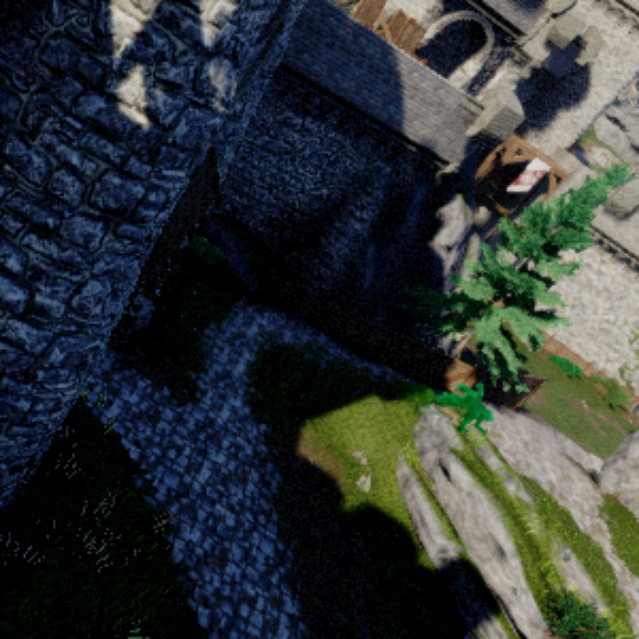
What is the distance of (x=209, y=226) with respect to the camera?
2742cm

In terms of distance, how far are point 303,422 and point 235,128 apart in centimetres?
983

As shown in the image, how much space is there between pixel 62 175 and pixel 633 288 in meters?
46.1

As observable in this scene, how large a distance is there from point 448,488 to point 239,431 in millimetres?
6508

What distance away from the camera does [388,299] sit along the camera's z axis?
31.9 m

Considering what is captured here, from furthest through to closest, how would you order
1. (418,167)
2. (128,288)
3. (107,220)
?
1. (418,167)
2. (128,288)
3. (107,220)

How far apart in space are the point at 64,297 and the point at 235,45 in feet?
15.0

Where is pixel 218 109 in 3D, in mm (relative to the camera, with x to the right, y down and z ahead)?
(-1460, -3036, 9453)

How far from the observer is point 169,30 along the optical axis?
28.1ft

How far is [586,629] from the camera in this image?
723 inches

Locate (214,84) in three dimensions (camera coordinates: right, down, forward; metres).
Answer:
(-1.48, -3.32, 9.15)

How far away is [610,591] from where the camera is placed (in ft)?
72.8

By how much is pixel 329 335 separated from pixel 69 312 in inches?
747

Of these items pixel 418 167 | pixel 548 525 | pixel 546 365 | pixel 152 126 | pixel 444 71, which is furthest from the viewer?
pixel 546 365

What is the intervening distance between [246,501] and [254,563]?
5.60ft

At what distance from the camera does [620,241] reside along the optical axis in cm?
4721

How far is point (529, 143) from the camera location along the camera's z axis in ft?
167

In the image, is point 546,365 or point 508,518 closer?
point 508,518

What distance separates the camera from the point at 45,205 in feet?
30.8

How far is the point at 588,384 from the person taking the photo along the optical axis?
50814 mm

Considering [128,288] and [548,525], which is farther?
[548,525]

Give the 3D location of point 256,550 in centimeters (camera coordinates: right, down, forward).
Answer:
(-164, 531, 1701)

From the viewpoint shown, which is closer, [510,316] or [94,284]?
[94,284]
